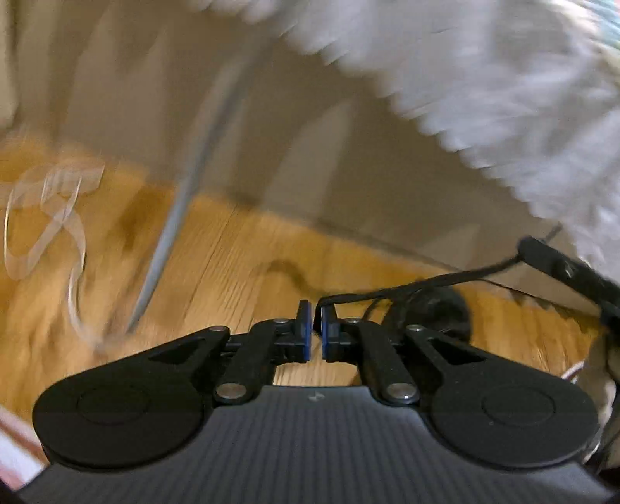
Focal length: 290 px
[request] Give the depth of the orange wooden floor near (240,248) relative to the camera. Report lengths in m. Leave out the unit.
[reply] 0.347
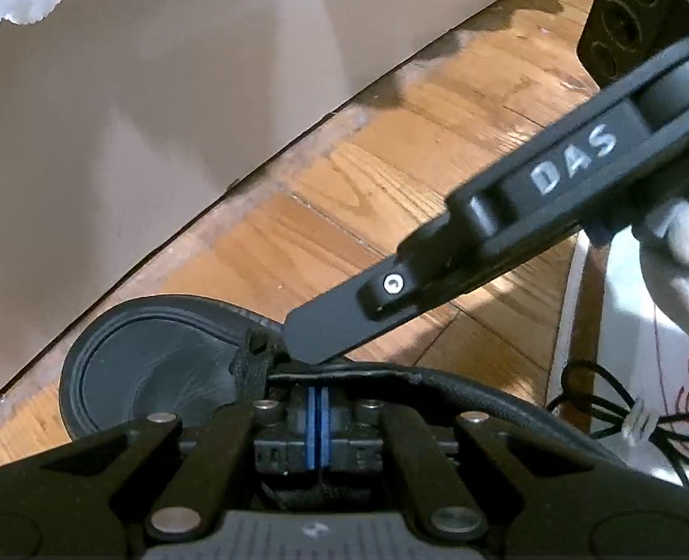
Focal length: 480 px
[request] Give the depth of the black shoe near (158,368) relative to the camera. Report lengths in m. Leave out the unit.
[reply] 0.179
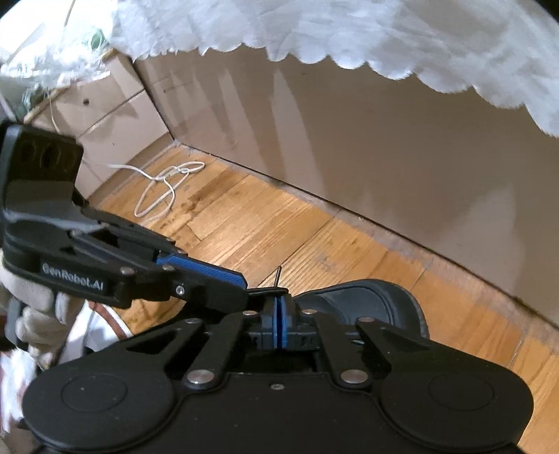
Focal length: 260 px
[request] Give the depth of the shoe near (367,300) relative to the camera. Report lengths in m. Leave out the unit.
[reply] 0.173
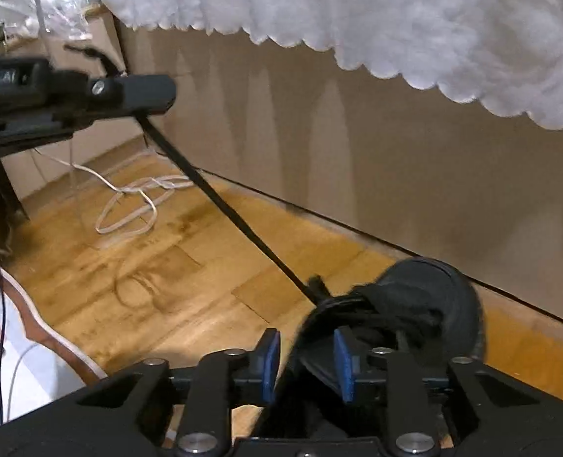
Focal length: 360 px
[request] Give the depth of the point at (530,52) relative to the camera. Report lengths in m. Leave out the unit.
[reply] 0.186
